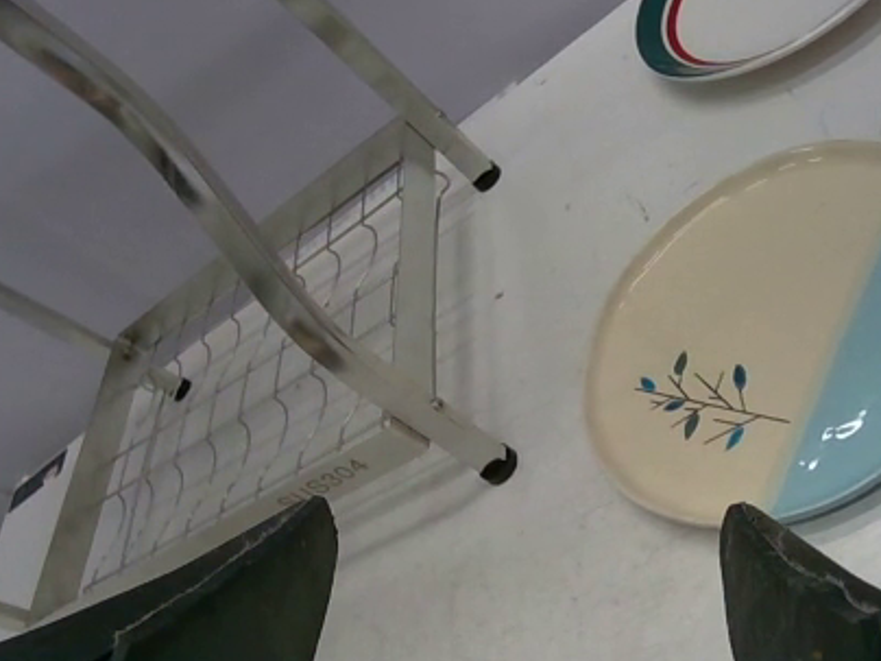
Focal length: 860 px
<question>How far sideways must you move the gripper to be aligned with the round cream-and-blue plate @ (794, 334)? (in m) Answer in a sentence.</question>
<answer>In the left-right direction, the round cream-and-blue plate @ (794, 334) is displaced from the claw by 0.112 metres right.</answer>
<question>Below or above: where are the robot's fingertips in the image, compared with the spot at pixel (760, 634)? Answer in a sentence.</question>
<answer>The robot's fingertips appear above the spot at pixel (760, 634) in the image.</answer>
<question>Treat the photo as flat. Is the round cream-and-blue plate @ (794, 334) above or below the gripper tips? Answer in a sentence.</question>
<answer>The round cream-and-blue plate @ (794, 334) appears above the gripper tips in the photo.</answer>
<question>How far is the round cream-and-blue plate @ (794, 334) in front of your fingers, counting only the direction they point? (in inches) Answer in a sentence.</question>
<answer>The round cream-and-blue plate @ (794, 334) lies ahead of the gripper tips, along the gripper axis, by 7.9 inches.</answer>
